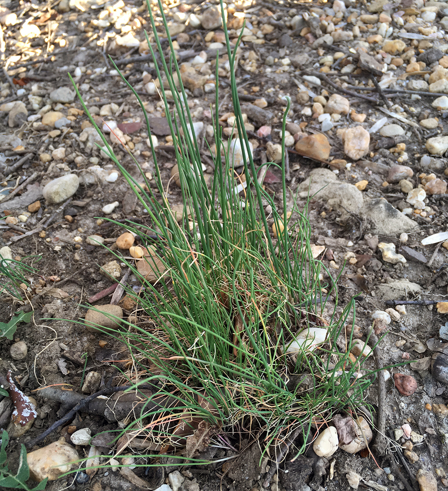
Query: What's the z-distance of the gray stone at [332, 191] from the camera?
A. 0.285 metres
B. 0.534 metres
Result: B.
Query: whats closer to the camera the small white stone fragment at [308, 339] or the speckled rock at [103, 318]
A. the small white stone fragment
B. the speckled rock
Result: A.
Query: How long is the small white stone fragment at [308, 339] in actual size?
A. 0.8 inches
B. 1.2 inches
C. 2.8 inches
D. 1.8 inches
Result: B.
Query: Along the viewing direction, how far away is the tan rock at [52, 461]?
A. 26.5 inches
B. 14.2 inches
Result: B.
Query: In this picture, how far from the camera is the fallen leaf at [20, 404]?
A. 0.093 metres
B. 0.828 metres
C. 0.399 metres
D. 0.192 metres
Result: C.
